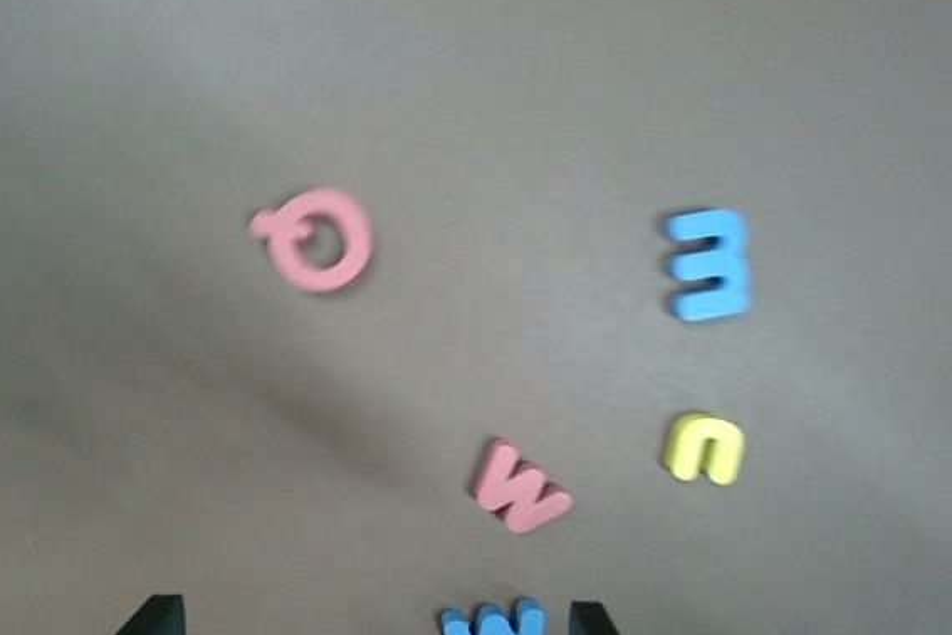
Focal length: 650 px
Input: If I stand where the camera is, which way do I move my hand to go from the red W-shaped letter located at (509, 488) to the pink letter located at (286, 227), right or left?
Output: left
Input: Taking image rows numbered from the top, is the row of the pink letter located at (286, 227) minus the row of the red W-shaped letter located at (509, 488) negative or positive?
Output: negative
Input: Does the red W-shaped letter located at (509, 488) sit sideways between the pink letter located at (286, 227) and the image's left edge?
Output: no
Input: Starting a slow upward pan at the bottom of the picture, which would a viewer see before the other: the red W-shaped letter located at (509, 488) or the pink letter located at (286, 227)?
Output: the red W-shaped letter
